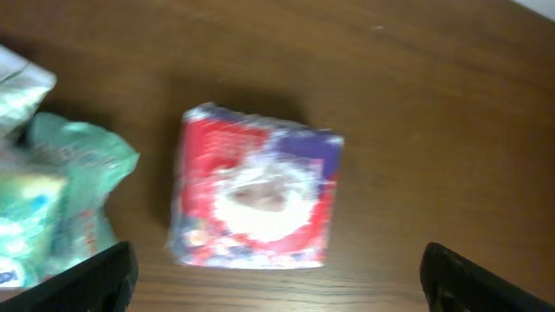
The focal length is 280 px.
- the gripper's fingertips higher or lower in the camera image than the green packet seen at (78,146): lower
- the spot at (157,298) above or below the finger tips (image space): below
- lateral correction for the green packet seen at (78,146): left
